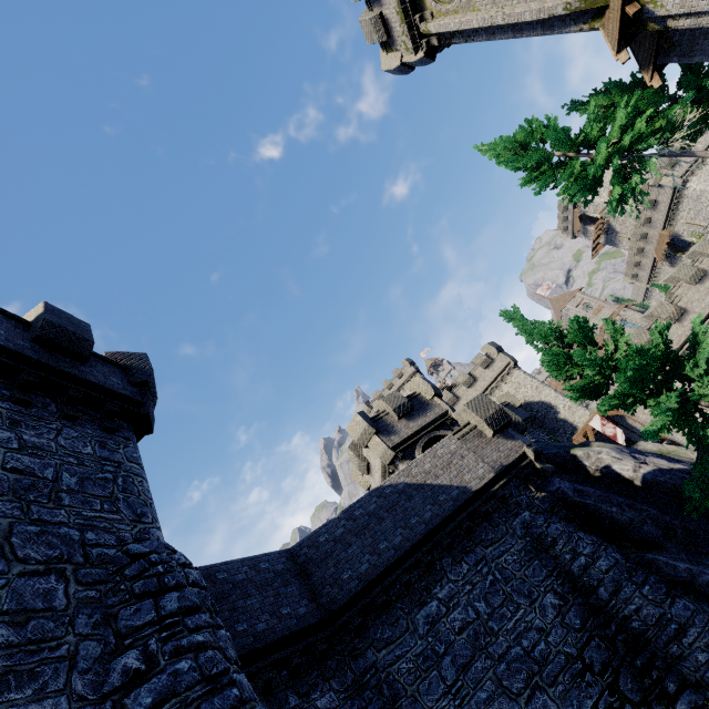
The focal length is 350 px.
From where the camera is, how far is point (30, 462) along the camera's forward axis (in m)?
6.89

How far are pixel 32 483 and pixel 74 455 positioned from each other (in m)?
1.33

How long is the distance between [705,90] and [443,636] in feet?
86.6

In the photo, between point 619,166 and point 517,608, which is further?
point 619,166

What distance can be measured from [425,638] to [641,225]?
61.6 m

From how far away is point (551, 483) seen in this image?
46.8 feet

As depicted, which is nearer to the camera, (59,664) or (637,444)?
(59,664)

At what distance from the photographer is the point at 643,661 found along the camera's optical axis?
1002 cm

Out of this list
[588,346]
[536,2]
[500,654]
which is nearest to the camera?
[500,654]

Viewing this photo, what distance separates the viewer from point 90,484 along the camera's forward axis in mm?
7539

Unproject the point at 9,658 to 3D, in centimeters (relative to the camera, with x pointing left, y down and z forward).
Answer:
(430, 379, 441)

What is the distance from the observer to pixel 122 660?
5188mm

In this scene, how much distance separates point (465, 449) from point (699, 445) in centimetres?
746

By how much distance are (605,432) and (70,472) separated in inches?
1331

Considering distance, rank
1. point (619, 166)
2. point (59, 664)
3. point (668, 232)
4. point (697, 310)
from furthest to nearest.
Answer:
1. point (668, 232)
2. point (697, 310)
3. point (619, 166)
4. point (59, 664)

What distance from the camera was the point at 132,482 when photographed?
28.0 ft

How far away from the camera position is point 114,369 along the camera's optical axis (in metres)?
11.3

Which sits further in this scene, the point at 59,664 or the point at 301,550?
the point at 301,550

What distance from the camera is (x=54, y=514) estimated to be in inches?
252

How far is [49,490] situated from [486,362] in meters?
40.5

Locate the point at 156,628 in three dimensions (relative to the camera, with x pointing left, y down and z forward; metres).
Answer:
(3.19, 4.42, 5.71)

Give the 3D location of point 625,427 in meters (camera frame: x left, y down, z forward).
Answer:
(-23.29, 6.24, 30.48)

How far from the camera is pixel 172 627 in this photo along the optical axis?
5.90 meters
